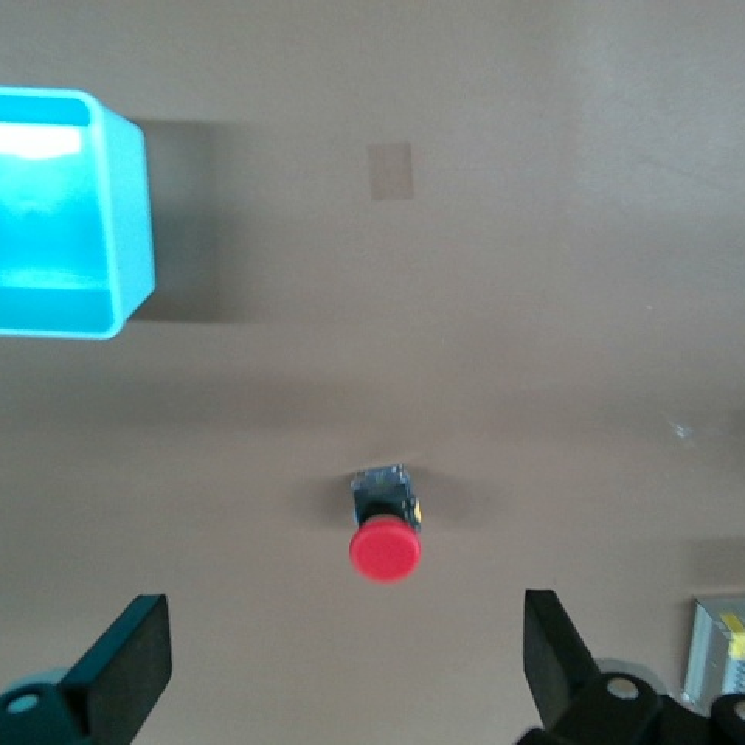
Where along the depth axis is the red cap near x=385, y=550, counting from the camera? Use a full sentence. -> The red cap near x=385, y=550 lies at roughly 322 millimeters from the camera.
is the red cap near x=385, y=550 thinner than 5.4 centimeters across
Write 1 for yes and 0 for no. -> 1
